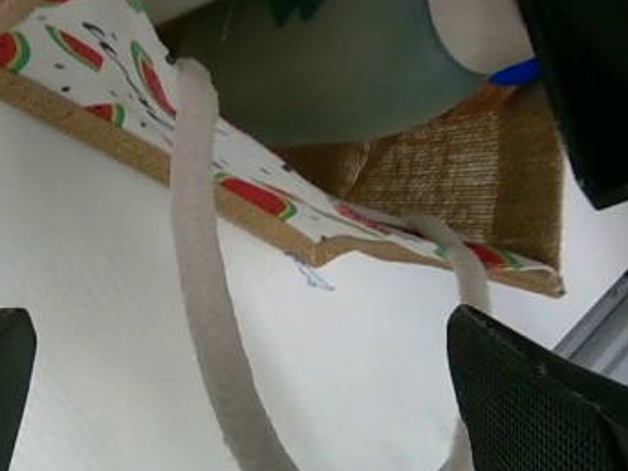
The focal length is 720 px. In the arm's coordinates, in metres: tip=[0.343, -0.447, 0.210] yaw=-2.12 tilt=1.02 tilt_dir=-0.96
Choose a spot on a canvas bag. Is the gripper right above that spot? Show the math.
Canvas bag: pixel (46, 30)
Going straight down, the gripper lands at: (233, 326)
Offset right in the picture: about 0.000 m
Offset up in the picture: about 0.097 m
Picture right, in the arm's axes = (cos(yaw), sin(yaw)) = (cos(-2.12), sin(-2.12)) = (-0.522, -0.853)
Picture up, in the arm's axes = (-sin(yaw), cos(yaw)) = (0.853, -0.522)
Move = offset right * picture right + offset up * picture up = 0.000 * (-0.522, -0.853) + 0.097 * (0.853, -0.522) = (0.083, -0.051) m
Target = tip + move = (0.343, -0.447) + (0.083, -0.051) = (0.426, -0.498) m
Distance to move = sqrt(0.083^2 + (-0.051)^2) = 0.097 m
Lined up (within 0.02 m)? 0.097 >= 0.02, so no
